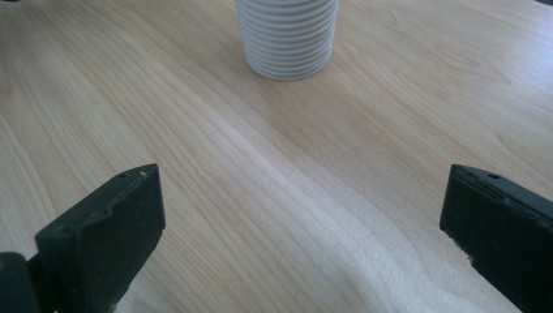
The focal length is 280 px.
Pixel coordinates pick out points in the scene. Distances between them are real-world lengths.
Operator: Distance, the spot at 389,91 to the spot at 433,166? A rough figure will do. Write numbers in words.
Robot: Sixty-five millimetres.
Operator: Could you figure out which of the spot at 208,292 and the spot at 389,91 is farther away?
Robot: The spot at 389,91.
Operator: is the spot at 433,166 further away than 110 millimetres from cam
(Y/N)
Robot: Y.
Operator: Guess how far the spot at 338,193 is from the lens. A rough figure will do. Write numbers in words.
Robot: One hundred seventy-six millimetres.
